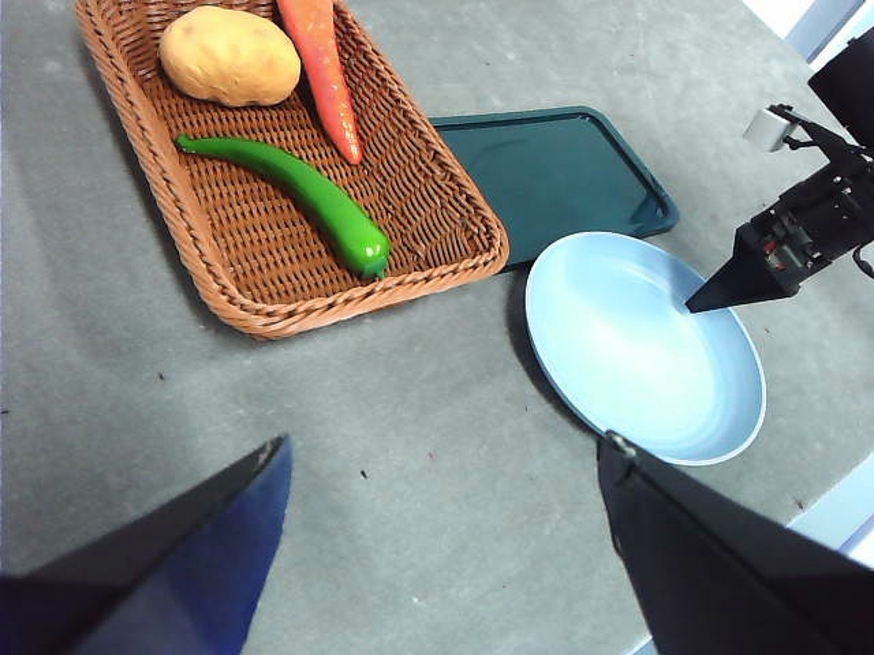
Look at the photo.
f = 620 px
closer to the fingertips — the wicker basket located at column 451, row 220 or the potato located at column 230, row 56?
The wicker basket.
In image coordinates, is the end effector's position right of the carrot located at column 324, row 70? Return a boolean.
True
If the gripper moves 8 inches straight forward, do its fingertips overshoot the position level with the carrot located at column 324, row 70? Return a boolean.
False
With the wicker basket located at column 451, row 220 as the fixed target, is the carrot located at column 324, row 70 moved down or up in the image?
Down.
